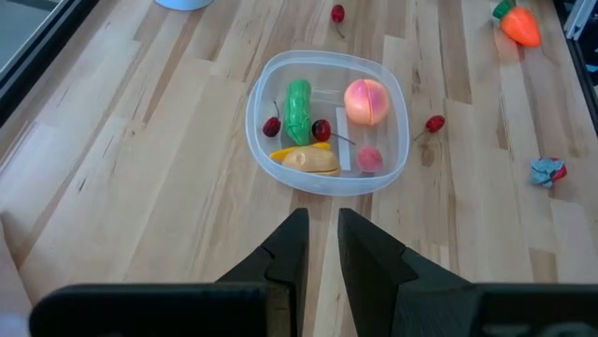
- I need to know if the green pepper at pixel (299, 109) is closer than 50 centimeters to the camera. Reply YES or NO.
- YES
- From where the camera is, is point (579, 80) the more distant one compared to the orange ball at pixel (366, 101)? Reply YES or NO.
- YES
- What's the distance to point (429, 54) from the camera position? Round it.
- 0.45 meters
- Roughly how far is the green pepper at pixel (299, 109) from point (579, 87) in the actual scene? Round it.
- 0.46 meters
